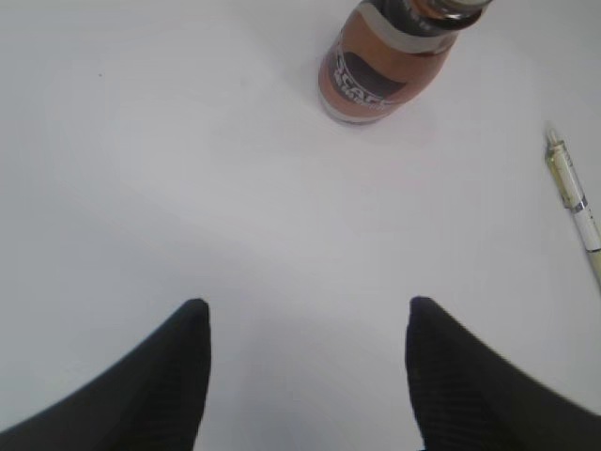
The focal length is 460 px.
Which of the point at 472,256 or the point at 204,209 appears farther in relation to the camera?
the point at 472,256

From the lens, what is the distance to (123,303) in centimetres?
28.1

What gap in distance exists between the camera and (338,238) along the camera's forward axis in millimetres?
308

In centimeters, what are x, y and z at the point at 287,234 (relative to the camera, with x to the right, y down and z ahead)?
(-0.9, 1.6, 30.1)

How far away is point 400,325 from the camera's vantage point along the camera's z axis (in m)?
0.313

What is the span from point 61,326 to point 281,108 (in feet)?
0.619

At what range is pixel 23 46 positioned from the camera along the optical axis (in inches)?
10.97

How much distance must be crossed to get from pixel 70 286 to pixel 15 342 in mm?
43

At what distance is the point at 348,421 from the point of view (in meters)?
0.303

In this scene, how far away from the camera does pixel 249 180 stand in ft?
0.979

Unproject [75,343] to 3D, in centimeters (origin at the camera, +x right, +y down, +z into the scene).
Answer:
(-13.3, 7.8, 27.5)

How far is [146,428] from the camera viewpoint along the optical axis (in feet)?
0.246

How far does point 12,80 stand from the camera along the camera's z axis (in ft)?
0.907

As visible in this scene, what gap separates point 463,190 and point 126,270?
231 mm

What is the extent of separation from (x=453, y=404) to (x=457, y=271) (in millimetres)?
246

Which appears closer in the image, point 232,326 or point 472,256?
point 232,326
